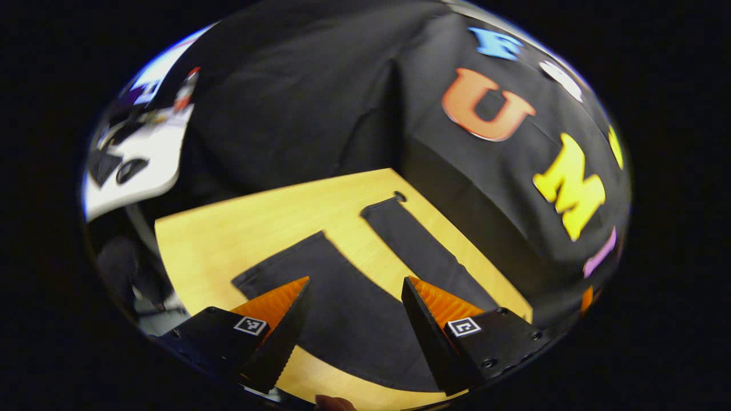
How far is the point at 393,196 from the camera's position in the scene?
513 mm

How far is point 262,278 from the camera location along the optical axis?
0.20 meters

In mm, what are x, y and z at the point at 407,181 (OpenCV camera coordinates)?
(164, -119, 667)

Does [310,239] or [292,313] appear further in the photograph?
[310,239]

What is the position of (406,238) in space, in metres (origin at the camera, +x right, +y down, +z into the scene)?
(0.092, 0.072, 0.381)

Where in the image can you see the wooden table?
(251, 228)

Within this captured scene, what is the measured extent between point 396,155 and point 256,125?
529 millimetres

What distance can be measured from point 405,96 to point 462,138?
26.9cm

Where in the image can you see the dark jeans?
[354, 319]

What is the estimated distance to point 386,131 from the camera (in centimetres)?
63.9

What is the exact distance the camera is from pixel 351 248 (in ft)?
1.00

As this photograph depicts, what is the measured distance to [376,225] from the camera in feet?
1.22

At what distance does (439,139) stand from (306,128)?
46.9 cm

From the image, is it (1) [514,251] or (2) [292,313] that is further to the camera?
(1) [514,251]

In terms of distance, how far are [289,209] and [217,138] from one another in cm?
47.3

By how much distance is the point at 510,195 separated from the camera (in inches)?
17.96

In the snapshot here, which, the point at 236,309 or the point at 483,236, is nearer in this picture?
the point at 236,309

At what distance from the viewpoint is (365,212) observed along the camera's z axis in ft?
1.27

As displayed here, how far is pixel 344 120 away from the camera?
2.038 ft
